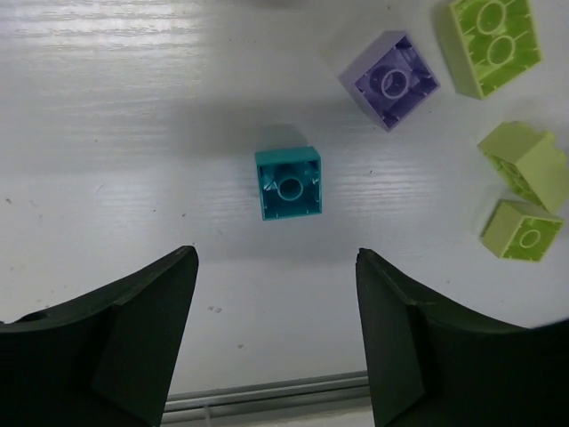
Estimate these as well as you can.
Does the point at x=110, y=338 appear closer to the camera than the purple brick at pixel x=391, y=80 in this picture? yes
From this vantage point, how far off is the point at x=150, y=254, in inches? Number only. 8.2
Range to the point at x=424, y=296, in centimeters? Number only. 9.0
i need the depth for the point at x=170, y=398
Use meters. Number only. 0.271
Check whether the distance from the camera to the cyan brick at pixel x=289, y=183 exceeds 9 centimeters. yes
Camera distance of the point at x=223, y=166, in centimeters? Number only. 18.8
